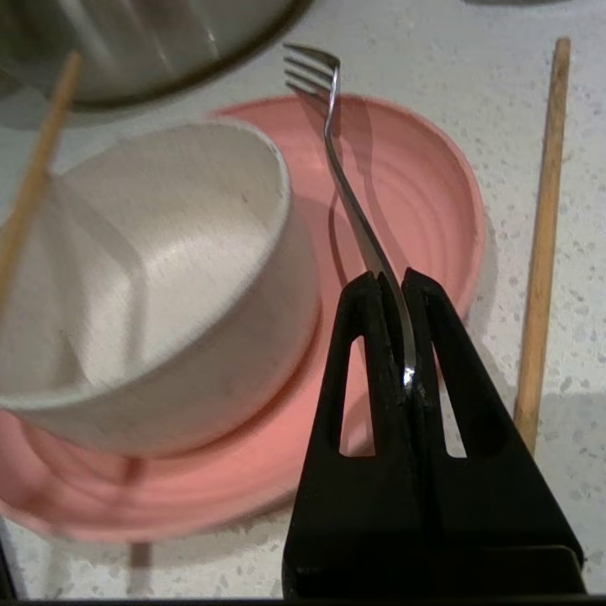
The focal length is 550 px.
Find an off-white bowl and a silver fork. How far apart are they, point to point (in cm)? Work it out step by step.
Off-white bowl: pixel (156, 326), depth ≈ 21.2 cm
Silver fork: pixel (312, 72), depth ≈ 32.0 cm
Offset in the image plane ≈ 15.6 cm
Depth offset = 32.0 - 21.2 = 10.8 cm
Total distance = √(offset in the image plane² + depth offset²) = √(15.6² + 10.8²) = 19.0 cm
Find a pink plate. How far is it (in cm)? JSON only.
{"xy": [77, 493], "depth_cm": 16.5}
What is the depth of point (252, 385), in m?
0.154
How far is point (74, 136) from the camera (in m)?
0.355
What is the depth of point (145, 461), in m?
0.178
